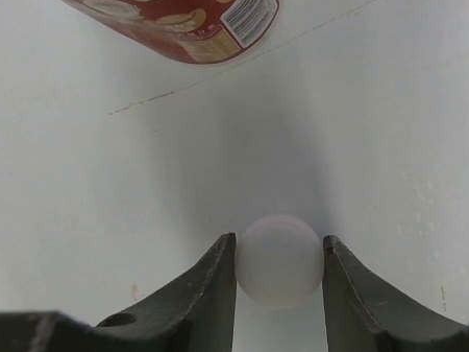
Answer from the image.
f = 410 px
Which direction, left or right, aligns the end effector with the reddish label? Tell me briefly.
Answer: That's left.
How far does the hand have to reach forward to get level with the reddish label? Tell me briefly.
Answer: Roughly 2.1 cm ahead of the tips.
